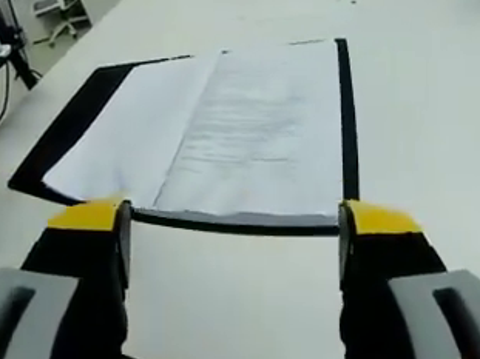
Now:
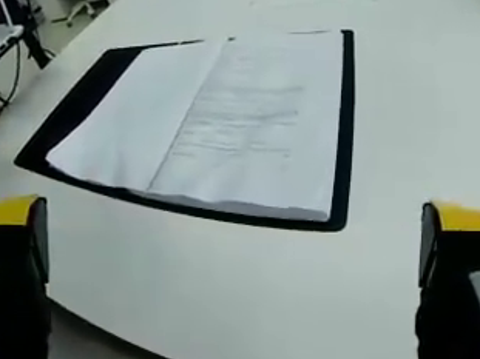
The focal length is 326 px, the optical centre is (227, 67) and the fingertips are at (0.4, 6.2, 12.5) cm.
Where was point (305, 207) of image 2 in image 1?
[319, 213]
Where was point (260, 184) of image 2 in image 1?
[269, 194]
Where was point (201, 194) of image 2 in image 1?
[209, 208]
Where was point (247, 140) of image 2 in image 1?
[252, 152]
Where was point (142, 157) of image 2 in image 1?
[144, 175]
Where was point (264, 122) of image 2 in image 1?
[267, 133]
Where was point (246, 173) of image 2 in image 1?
[254, 184]
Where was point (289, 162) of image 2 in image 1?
[297, 171]
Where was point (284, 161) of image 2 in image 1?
[292, 170]
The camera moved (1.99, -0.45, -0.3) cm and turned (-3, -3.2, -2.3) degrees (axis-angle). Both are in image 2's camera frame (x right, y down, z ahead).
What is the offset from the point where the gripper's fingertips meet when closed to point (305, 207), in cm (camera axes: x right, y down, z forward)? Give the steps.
Match in image 1: (319, 213)
Lens distortion: noticeable, but triangulation still works here
With the camera's turn undone = (319, 213) rotated by (3, 3.2, 2.3) degrees = (331, 199)
Parallax in x = 331 - 305 = 26 px
Pixels from centre = 331 - 227 = 104 px
Depth = (focal length * move right - pixels from centre * move ahead) / parallax = (326 * 1.99 - 104 * (-0.3)) / 26 = (648.74 - (-31.2)) / 26 = 679.94 / 26 = 26.2 cm
Right of the camera ≈ 6.8 cm
Down from the camera ≈ 12.3 cm
Offset = (right, down, depth) - fingertips = (6.8, 12.3, 26.2) - (0.4, 6.2, 12.5) = (6.4, 6.1, 13.7) cm
Between the fingers? no
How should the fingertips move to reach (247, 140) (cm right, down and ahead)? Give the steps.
Match in image 1: (252, 152)
Lens distortion: small
With the camera's turn undone = (252, 152) rotated by (3, 3.2, 2.3) degrees = (267, 136)
Parallax in x = 267 - 247 = 20 px
Pixels from centre = 267 - 227 = 40 px
Depth = (focal length * move right - pixels from centre * move ahead) / parallax = (326 * 1.99 - 40 * (-0.3)) / 20 = (648.74 - (-12)) / 20 = 660.74 / 20 = 33.0 cm
Right of the camera ≈ 2.1 cm
Down from the camera ≈ 7.6 cm
Offset = (right, down, depth) - fingertips = (2.1, 7.6, 33.0) - (0.4, 6.2, 12.5) = (1.7, 1.4, 20.5) cm
Between the fingers? no
